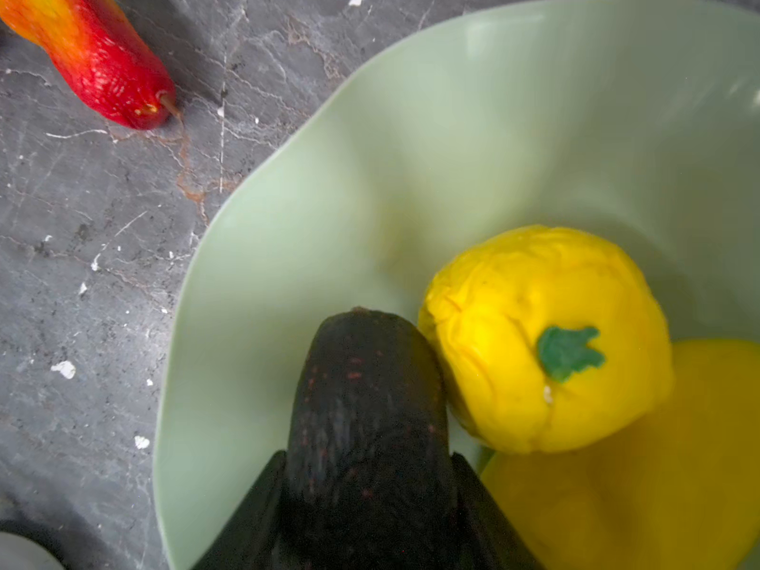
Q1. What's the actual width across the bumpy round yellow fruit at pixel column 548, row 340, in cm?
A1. 5.6 centimeters

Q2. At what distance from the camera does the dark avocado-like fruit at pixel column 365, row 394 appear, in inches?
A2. 2.8 inches

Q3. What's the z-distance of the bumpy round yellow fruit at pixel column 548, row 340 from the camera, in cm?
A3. 7.8 centimeters

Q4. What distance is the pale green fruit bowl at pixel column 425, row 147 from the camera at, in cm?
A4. 9.0 centimeters

